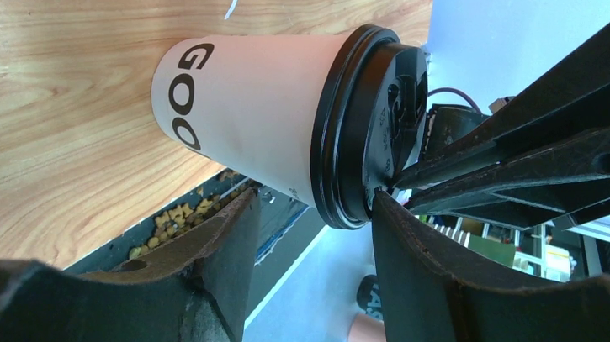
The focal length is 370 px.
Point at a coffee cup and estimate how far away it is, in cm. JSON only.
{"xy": [298, 107], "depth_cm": 13.4}
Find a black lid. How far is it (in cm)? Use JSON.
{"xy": [368, 130], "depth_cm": 12.6}
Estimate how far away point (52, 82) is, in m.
0.143
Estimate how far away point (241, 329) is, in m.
0.106
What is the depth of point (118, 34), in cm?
16.2
